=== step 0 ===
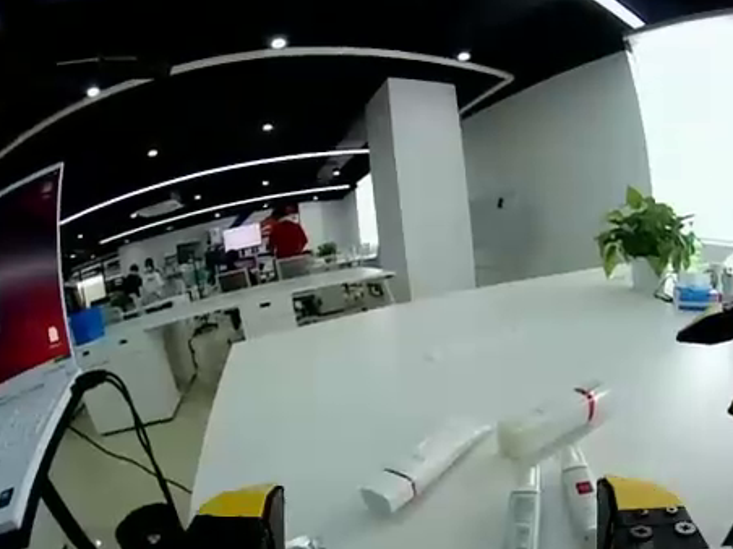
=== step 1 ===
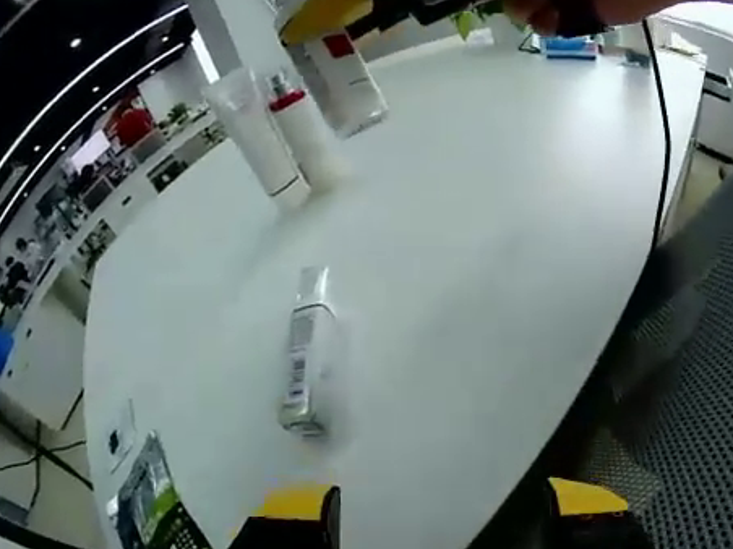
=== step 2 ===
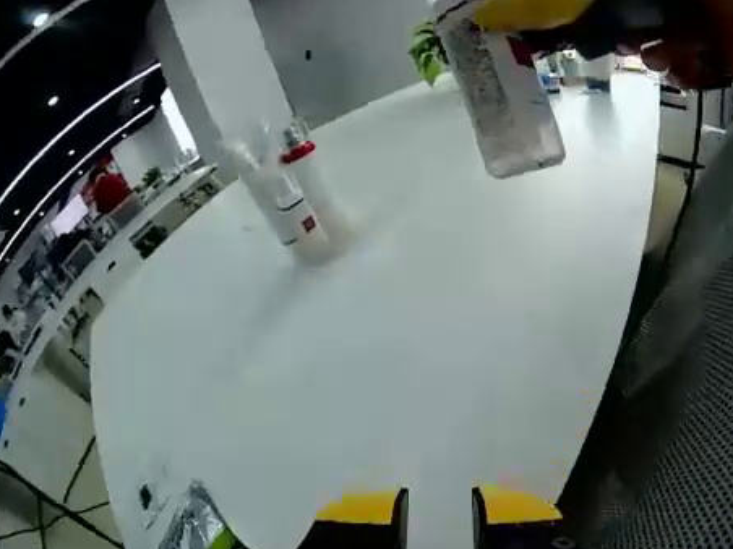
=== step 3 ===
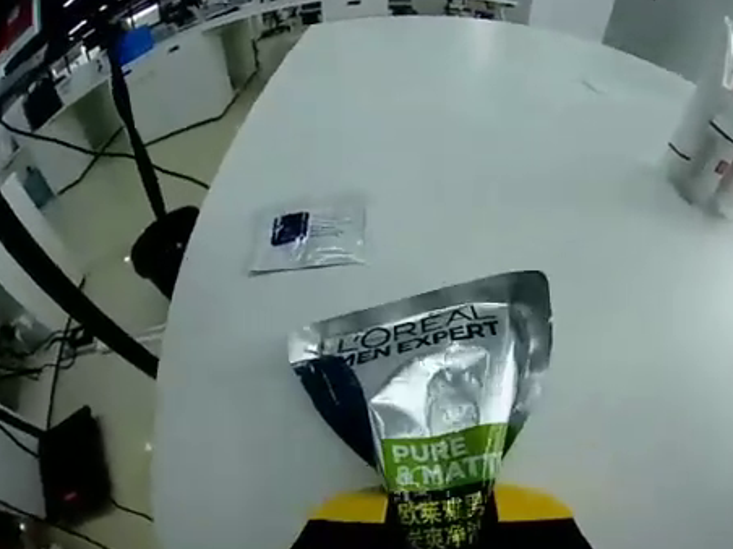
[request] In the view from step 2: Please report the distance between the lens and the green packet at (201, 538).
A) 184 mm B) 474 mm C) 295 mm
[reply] A
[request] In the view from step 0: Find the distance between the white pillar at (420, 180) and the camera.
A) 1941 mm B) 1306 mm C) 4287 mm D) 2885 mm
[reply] D
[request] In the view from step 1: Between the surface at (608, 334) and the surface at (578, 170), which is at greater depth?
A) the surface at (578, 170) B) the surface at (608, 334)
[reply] A
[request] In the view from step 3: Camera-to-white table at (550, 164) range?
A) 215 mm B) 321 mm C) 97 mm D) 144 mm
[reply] A
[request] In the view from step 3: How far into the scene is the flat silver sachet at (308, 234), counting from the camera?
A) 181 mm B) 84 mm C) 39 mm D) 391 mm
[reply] A
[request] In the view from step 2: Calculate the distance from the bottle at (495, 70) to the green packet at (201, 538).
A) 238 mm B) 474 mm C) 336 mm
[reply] C
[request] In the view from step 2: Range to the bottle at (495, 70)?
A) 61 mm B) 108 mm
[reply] B
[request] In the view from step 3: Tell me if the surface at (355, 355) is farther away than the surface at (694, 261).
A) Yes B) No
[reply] B
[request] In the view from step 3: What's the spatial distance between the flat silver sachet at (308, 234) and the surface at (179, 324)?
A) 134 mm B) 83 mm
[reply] B
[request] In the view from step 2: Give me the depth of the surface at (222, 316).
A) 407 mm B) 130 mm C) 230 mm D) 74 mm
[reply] A
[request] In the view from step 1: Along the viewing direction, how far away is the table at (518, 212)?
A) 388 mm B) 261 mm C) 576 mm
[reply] B
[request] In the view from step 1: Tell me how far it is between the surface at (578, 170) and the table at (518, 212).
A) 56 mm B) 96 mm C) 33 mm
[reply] B
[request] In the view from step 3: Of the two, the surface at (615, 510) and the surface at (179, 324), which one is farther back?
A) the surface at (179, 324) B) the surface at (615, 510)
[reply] A
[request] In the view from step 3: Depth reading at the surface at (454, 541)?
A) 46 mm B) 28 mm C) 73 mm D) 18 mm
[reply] C
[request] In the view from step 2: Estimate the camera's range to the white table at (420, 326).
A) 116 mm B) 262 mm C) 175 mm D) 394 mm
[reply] B
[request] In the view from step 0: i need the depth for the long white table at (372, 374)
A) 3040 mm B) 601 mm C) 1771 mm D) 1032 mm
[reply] B
